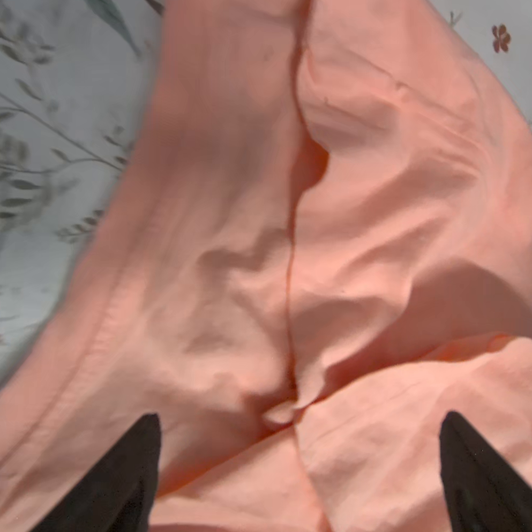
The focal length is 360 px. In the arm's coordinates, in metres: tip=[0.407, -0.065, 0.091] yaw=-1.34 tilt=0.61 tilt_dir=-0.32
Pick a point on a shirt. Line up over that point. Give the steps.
Shirt: at (285, 186)
Going straight down, the gripper lands at: (236, 355)
Gap right in the image ≈ 0.022 m
Gap up in the image ≈ 0.073 m
Image right, in the arm's axes = (cos(yaw), sin(yaw)) = (cos(-1.34), sin(-1.34)) = (0.229, -0.973)
Image up, in the arm's axes = (-sin(yaw), cos(yaw)) = (0.973, 0.229)
Move = gap right · image right + gap up · image up = 0.022 · (0.229, -0.973) + 0.073 · (0.973, 0.229) = (0.076, -0.005) m
New position = tip + move = (0.407, -0.065) + (0.076, -0.005) = (0.483, -0.070) m
Length of the move = √(0.076² + (-0.005)²) = 0.076 m
Lined up before the move (within 0.02 m)? 0.076 ≥ 0.02, so no
